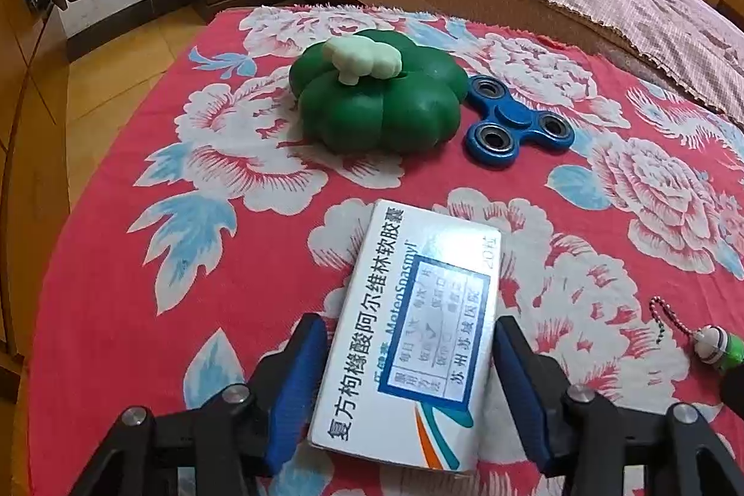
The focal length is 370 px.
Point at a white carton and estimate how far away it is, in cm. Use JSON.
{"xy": [403, 390], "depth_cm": 10.1}
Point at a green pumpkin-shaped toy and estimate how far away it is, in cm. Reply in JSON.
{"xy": [365, 91], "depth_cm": 15.8}
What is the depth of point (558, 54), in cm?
27.4
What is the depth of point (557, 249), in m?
0.161
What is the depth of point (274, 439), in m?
0.068
